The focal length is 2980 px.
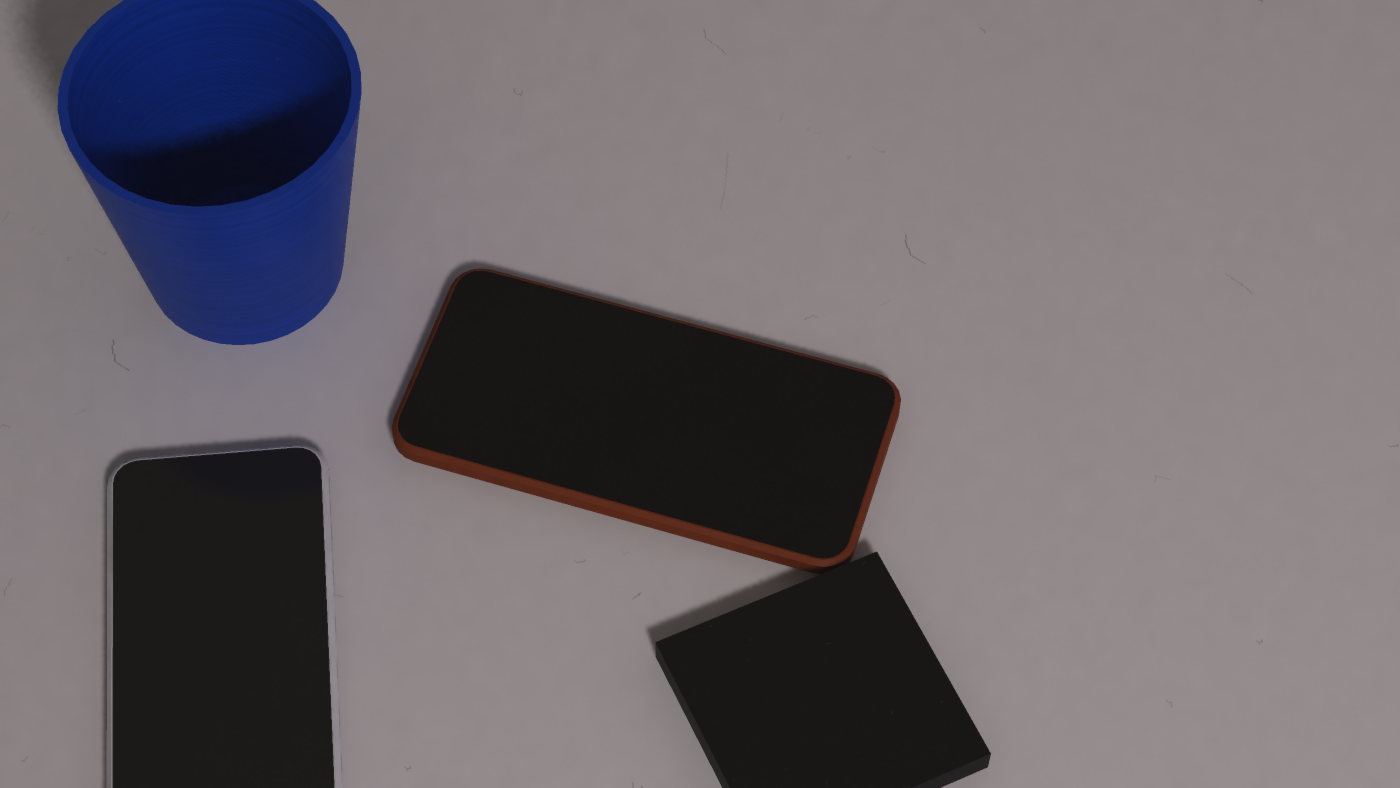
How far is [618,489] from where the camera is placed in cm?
92.2

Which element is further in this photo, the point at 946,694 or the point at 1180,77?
the point at 1180,77

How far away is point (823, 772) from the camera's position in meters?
0.871

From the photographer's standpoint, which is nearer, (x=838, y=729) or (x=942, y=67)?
(x=838, y=729)

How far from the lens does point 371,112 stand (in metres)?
1.007

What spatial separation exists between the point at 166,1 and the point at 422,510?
176 millimetres

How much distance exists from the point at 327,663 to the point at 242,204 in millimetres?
139

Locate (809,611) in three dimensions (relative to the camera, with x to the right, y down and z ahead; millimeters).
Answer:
(33, 66, 899)

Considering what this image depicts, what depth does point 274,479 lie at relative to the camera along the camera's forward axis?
922mm

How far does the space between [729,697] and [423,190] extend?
0.707 feet

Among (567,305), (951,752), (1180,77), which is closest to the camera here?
(951,752)

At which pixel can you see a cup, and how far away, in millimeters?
(221,142), 970 millimeters

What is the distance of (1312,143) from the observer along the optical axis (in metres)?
1.005

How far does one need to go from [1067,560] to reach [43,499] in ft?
1.043

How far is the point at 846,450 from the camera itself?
93.0 cm

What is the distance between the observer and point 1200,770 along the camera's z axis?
0.883 metres

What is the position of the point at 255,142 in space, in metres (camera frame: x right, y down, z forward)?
(-0.145, -0.082, 0.971)

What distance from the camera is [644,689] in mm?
895
